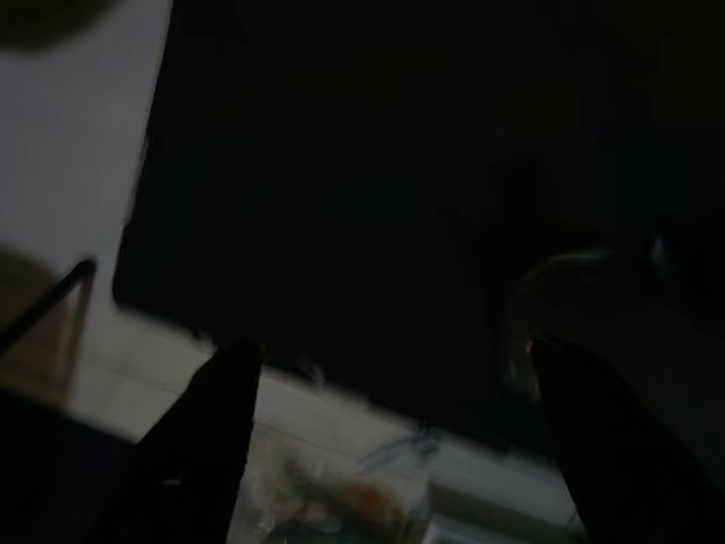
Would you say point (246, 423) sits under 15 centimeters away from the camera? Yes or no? yes
